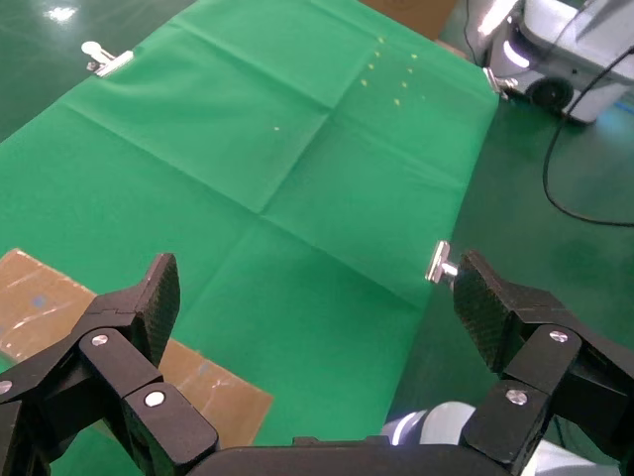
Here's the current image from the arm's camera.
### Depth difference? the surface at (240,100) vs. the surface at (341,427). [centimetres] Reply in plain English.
Looks like 20cm.

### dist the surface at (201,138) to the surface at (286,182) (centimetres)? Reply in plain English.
Roughly 14cm in a straight line.

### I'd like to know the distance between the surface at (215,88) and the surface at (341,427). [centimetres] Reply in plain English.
Just about 54cm.

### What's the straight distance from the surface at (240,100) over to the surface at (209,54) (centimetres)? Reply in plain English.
About 11cm apart.

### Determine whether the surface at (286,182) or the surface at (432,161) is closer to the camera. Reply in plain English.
That would be the surface at (286,182).

